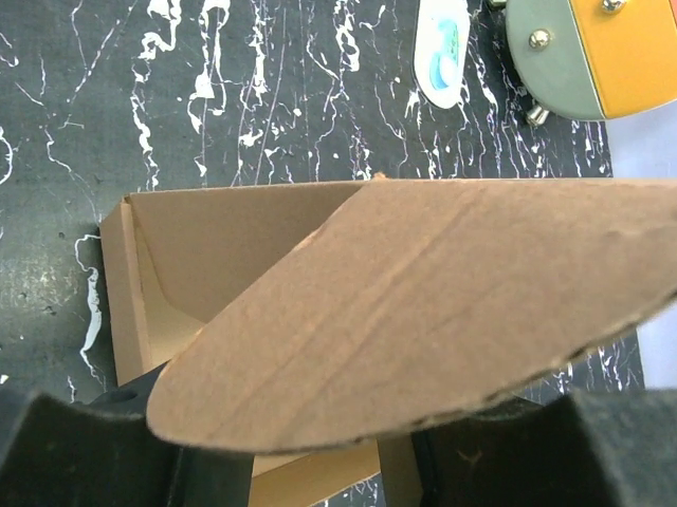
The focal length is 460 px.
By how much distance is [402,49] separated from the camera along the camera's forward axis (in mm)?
471

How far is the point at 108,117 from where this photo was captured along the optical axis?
0.932 ft

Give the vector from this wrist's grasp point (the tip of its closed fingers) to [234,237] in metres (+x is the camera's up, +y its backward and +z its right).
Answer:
(0.025, -0.021, -0.031)

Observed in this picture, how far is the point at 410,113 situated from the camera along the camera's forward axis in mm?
464

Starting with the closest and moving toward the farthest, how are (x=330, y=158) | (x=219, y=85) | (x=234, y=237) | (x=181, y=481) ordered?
(x=181, y=481)
(x=234, y=237)
(x=219, y=85)
(x=330, y=158)

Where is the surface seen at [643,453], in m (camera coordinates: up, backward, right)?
(-0.014, -0.032, 0.021)

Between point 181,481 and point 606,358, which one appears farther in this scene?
point 606,358

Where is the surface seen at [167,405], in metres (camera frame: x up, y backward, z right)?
(-0.023, -0.069, -0.026)

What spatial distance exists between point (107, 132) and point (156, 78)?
54mm

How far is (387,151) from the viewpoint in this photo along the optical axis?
43.4 centimetres

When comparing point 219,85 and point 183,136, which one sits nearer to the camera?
point 183,136

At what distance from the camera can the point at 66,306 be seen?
0.254m

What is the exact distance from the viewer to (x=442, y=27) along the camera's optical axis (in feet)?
1.664

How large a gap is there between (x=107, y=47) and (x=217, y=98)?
77 millimetres

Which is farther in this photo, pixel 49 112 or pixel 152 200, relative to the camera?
pixel 49 112

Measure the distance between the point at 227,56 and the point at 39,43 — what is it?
125 mm

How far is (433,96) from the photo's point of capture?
48.6 centimetres

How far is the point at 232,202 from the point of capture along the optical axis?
0.169 meters

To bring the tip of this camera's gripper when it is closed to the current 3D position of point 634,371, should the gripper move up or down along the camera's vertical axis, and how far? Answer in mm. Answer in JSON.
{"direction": "down", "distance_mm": 156}

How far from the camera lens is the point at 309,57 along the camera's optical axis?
39.3 cm

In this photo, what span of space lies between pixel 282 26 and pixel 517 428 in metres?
0.401

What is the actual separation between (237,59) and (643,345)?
72.9cm

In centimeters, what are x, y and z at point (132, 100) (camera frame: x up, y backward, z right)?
(10.0, -29.5, -13.5)

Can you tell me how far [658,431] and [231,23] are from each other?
0.385 metres

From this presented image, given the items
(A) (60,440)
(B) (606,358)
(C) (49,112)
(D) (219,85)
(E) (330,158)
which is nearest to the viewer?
(A) (60,440)

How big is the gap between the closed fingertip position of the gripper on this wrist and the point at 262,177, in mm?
219

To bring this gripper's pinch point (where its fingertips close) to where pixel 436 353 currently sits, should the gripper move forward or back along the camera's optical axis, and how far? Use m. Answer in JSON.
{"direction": "back", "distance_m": 0.090}
